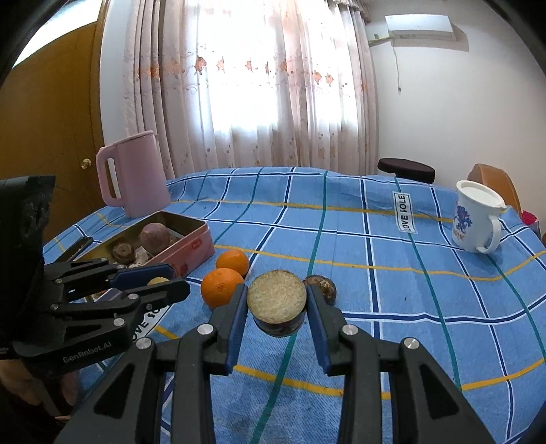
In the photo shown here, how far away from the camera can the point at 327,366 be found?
0.065 meters

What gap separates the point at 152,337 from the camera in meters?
0.167

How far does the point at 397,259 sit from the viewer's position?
0.247 metres

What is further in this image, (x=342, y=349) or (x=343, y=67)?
(x=343, y=67)

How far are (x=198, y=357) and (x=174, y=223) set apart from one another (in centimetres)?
32.4

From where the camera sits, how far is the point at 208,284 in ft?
0.642

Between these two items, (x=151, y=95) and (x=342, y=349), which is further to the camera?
(x=151, y=95)

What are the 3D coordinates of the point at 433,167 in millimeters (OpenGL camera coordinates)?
(1769, 759, -1752)

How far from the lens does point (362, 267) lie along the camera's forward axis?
0.796ft

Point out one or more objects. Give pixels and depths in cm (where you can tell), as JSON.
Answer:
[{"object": "blue checked tablecloth", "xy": [375, 259], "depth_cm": 25.3}, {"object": "white mug", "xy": [476, 222]}, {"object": "white label", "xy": [404, 212], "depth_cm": 33.5}]

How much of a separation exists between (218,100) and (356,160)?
1501 millimetres

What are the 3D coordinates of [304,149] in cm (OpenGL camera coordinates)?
(23.0, 66.8, -152.8)

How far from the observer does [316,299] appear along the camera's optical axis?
4.01 inches

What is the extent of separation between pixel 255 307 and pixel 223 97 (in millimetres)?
1315

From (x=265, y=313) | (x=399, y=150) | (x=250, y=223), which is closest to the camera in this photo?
(x=265, y=313)

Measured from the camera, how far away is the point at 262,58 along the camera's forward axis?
1.056m

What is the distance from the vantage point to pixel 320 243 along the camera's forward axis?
0.979ft

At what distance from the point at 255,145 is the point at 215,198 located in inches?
37.65
